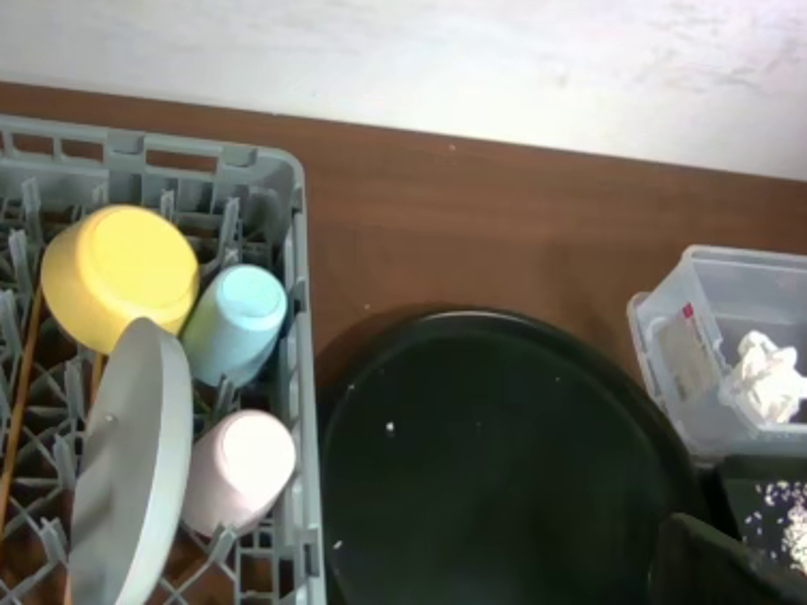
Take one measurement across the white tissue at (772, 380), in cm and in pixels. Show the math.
True size ≈ 7.4 cm
Opposite edges: (741, 360), (802, 400)
Size in the image = √((802 − 741)² + (400 − 360)²) = 73 px
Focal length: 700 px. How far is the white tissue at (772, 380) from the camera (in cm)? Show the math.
Distance = focal length × true size ÷ size in the image = 700 × 7.4 ÷ 73 = 71.0 cm
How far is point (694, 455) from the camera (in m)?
0.639
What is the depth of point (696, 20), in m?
0.710
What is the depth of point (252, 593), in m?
0.486
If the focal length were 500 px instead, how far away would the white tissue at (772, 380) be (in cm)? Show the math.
Distance = focal length × true size ÷ size in the image = 500 × 7.4 ÷ 73 = 50.7 cm
